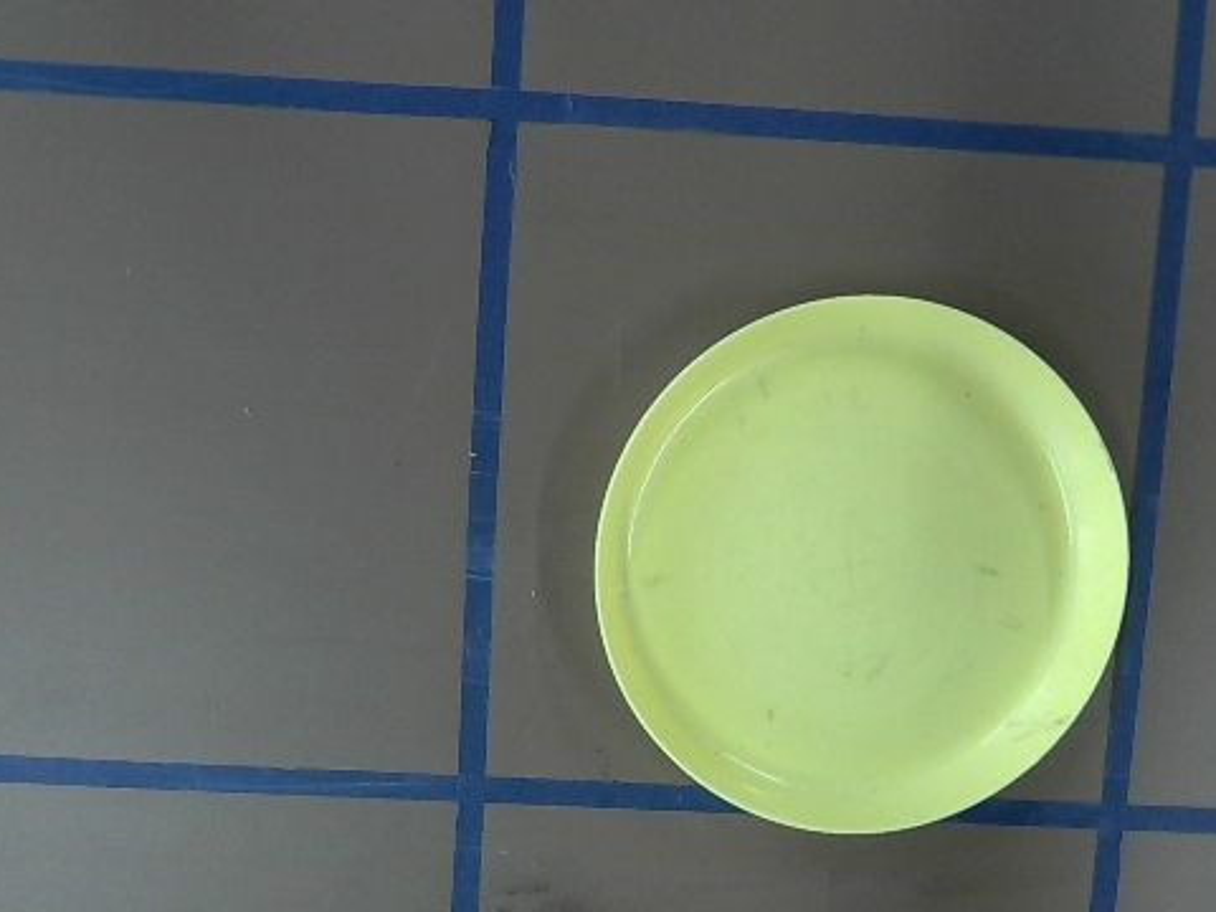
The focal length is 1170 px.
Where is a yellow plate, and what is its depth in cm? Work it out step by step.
Location: (865, 520)
Edge pixels: (861, 297), (861, 832)
Span in the image = 832 - 297 = 535 px
Physical span ≈ 18.6 cm
Distance from the camera = focal length × physical span / span in the image = 1170 × 18.6 / 535 = 40.7 cm
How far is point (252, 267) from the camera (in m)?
0.402
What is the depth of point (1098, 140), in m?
0.406
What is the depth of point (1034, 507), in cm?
41.6
